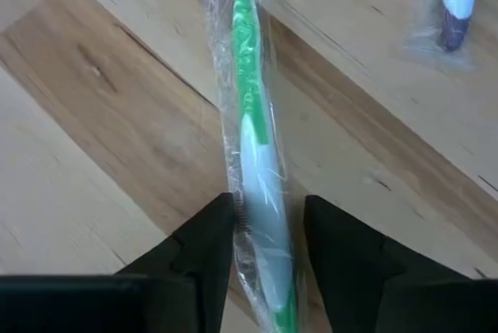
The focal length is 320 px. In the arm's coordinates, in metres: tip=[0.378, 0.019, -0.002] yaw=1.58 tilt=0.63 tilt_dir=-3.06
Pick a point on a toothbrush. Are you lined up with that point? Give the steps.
Toothbrush: pixel (265, 209)
Where the gripper would land, going straight down: (275, 212)
Gap right in the picture ≈ -0.004 m
Gap up in the picture ≈ 0.000 m
Picture right, in the arm's axes = (cos(yaw), sin(yaw)) = (cos(1.58), sin(1.58)) = (-0.009, 1.000)
Picture up, in the arm's axes = (-sin(yaw), cos(yaw)) = (-1.000, -0.009)
Move = gap right * picture right + gap up * picture up = -0.004 * (-0.009, 1.000) + 0.000 * (-1.000, -0.009) = (0.000, -0.004) m
Target = tip + move = (0.378, 0.019) + (0.000, -0.004) = (0.378, 0.015) m
Length of the move = sqrt(0.000^2 + (-0.004)^2) = 0.004 m
Lined up (within 0.02 m)? 0.004 < 0.02, so yes
